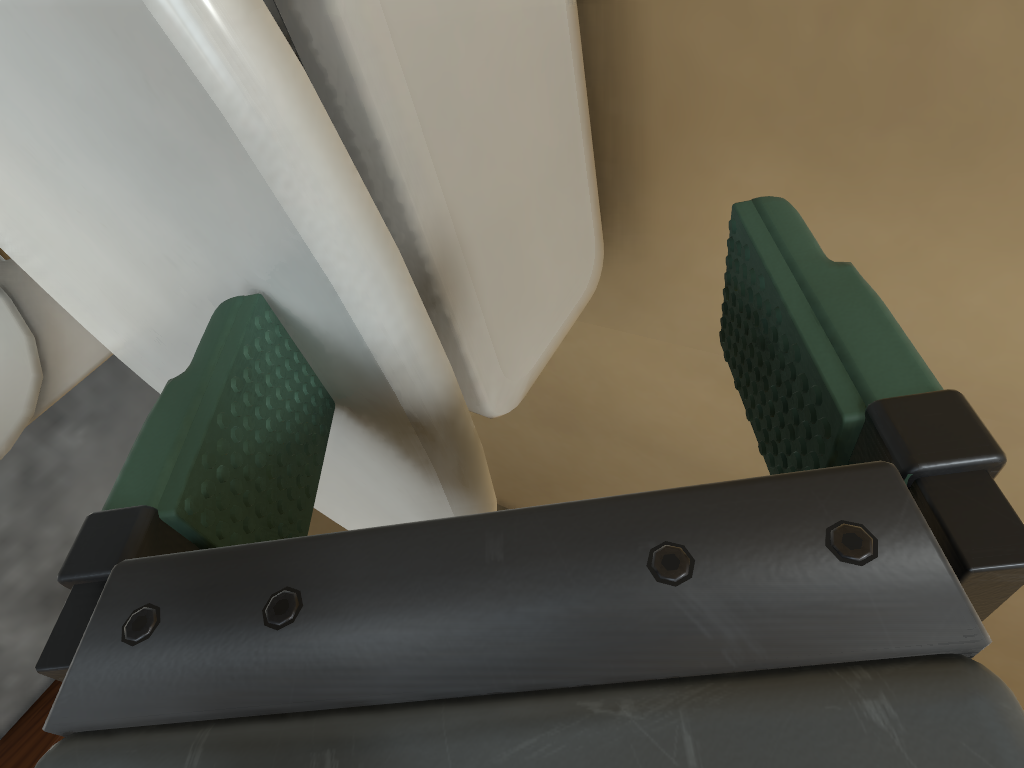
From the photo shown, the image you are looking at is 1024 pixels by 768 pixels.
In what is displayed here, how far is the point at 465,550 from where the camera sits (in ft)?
0.219

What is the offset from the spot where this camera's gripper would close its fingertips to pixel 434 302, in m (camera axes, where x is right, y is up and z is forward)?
(-0.039, 0.028, 0.178)

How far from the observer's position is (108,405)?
989 millimetres

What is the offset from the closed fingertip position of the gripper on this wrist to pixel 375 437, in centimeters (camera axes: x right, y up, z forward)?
(-3.4, -2.8, 2.2)

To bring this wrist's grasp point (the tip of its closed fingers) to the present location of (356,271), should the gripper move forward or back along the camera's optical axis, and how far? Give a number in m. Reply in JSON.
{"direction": "back", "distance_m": 0.035}

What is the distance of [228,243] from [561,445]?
70.3cm

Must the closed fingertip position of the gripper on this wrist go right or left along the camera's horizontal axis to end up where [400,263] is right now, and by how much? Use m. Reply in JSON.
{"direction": "left", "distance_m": 0.017}

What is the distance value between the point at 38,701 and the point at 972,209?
1.427 meters

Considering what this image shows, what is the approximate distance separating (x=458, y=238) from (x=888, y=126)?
0.814ft

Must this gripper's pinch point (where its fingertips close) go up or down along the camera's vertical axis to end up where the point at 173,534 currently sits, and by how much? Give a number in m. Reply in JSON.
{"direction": "down", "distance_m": 0.038}

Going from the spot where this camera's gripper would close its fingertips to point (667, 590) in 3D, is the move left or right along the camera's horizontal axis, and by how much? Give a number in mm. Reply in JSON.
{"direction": "right", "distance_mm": 17}

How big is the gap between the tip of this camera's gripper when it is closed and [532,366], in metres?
0.269

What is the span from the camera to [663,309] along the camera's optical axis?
0.516m

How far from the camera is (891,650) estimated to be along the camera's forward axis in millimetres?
52

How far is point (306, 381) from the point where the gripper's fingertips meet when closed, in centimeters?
4.8

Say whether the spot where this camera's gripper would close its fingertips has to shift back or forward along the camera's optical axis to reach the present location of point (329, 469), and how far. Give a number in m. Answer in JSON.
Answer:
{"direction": "forward", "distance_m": 0.101}

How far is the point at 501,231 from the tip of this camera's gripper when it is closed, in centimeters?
20.5

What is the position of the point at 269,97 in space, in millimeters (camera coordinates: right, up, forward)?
(-32, 38, 78)

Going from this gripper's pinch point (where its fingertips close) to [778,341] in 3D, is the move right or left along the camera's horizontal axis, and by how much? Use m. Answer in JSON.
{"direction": "right", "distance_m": 0.045}

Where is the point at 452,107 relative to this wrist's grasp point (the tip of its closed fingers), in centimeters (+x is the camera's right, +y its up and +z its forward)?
(-2.5, 10.9, 13.3)
